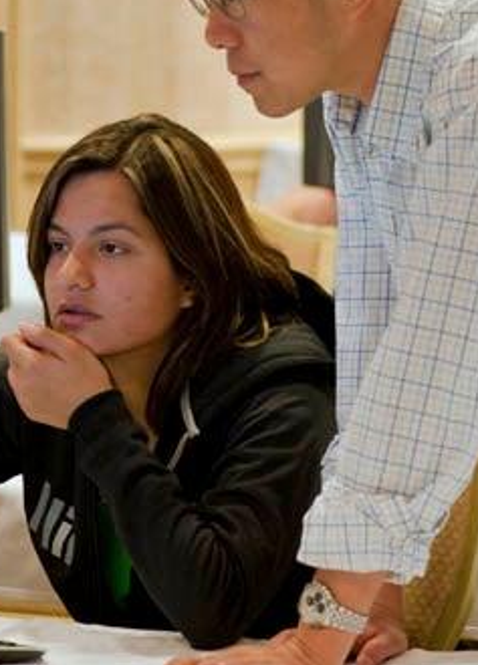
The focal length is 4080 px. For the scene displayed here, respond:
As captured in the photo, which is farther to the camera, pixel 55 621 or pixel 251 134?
pixel 251 134

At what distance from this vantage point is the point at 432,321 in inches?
143

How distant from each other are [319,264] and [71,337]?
9.12 ft

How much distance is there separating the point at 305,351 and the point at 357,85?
77cm

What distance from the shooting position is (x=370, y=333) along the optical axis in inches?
159

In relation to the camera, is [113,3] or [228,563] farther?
[113,3]

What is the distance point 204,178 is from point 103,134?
135mm

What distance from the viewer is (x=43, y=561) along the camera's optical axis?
4703 millimetres

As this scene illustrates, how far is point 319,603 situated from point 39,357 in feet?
2.36

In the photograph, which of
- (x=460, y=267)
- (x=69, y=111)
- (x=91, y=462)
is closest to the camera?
(x=460, y=267)

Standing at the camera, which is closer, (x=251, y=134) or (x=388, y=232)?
(x=388, y=232)

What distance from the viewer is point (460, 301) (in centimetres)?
361

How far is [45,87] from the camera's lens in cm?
1092

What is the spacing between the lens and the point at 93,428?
14.2 feet

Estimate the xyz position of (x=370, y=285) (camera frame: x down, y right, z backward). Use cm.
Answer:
(-5, 13, -402)

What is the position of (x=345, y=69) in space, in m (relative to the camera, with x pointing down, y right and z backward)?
(-0.25, 0.10, -3.84)

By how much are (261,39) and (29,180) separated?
277 inches

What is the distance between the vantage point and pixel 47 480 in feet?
15.4

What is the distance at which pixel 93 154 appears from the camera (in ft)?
15.3

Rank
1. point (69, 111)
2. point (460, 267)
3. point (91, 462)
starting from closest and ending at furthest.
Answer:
1. point (460, 267)
2. point (91, 462)
3. point (69, 111)

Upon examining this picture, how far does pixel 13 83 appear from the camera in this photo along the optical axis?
10812mm

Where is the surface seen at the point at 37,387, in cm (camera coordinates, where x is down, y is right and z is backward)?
(6, -22, -440)

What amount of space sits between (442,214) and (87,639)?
0.83 meters
